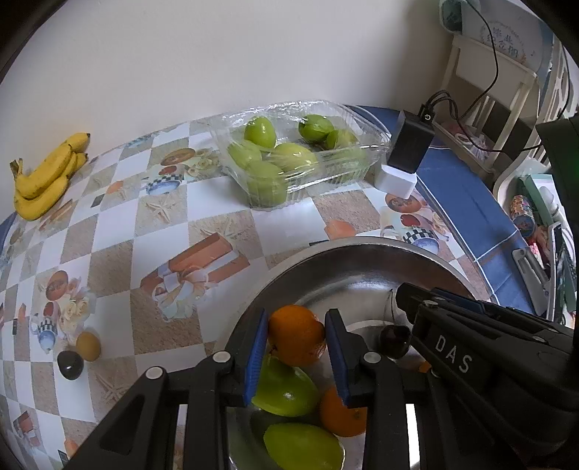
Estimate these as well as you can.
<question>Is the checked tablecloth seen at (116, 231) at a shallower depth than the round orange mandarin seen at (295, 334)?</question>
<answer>No</answer>
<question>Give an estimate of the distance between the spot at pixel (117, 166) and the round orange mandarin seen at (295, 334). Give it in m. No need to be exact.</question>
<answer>0.37 m</answer>
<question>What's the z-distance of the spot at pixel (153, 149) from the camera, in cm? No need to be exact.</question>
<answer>30 cm</answer>
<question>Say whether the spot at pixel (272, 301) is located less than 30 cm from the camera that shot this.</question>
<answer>Yes</answer>
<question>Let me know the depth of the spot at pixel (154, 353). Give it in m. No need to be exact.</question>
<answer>0.14 m</answer>
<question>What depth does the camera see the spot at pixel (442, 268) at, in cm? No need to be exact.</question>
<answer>16 cm</answer>
